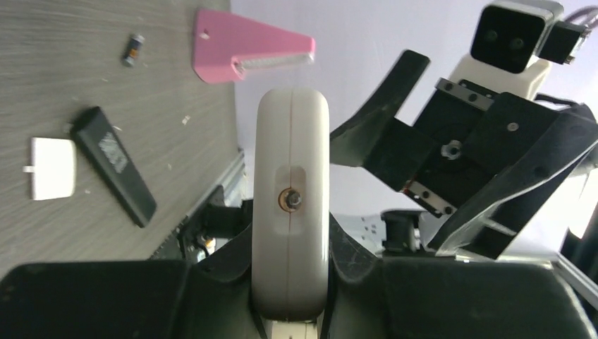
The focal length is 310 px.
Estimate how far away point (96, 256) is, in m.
0.302
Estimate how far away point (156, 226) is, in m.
0.414
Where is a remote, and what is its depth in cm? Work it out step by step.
Pixel: (291, 176)
Edge pixels: (289, 320), (292, 89)
Apparent size = √((292 - 289)² + (320 - 89)²) = 231 px
Real size ≈ 5.5 cm
Depth = focal length · real size / apparent size = 310 · 5.5 / 231 = 7.4 cm
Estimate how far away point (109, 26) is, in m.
0.306
